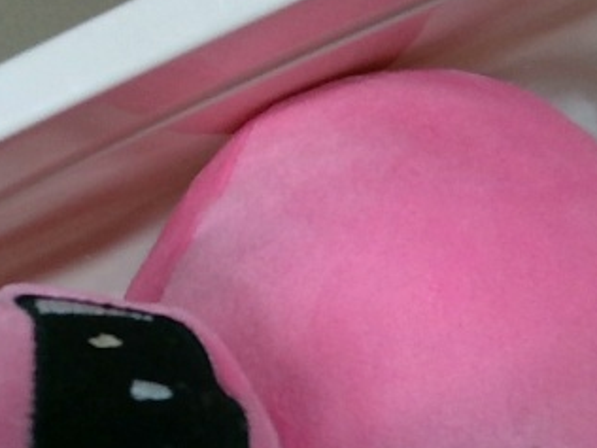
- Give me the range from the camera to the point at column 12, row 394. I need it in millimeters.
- 93 mm
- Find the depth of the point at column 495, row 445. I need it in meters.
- 0.143 m
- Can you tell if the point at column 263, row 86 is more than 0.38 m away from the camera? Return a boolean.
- false
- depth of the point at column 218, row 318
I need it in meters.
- 0.144 m
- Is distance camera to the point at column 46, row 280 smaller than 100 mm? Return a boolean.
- false
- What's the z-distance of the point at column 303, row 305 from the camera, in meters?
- 0.145 m
